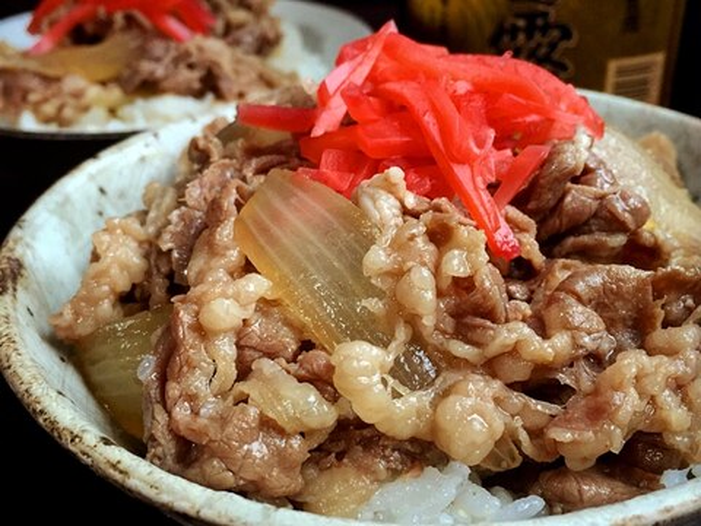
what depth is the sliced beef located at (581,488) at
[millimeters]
~253 millimeters
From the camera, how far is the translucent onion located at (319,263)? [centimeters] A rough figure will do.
~27 centimeters
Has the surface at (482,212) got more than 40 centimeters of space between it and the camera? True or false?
false
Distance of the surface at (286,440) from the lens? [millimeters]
~253 millimeters
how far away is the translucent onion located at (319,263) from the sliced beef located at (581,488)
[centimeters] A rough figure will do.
~6 centimeters
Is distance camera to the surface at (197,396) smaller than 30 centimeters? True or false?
true
